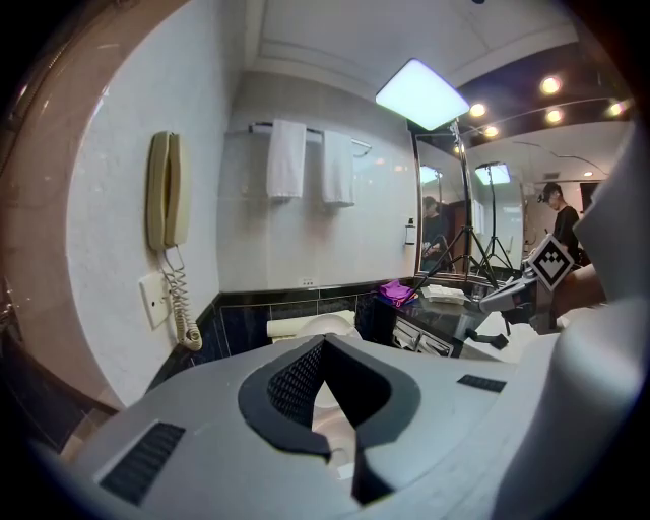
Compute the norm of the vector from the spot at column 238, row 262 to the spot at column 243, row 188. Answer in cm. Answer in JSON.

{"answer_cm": 32}

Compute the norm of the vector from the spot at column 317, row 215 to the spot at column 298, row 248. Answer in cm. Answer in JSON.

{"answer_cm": 18}

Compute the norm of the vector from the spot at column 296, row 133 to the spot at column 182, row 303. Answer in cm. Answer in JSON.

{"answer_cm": 71}

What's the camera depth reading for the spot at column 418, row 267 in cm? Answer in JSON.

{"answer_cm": 97}

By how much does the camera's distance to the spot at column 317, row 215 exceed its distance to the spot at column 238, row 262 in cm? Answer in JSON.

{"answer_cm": 9}

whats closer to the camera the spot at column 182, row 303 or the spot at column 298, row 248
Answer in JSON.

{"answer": "spot at column 182, row 303"}

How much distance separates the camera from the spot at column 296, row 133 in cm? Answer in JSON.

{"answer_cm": 54}

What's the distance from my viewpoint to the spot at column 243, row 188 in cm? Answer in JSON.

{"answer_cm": 58}

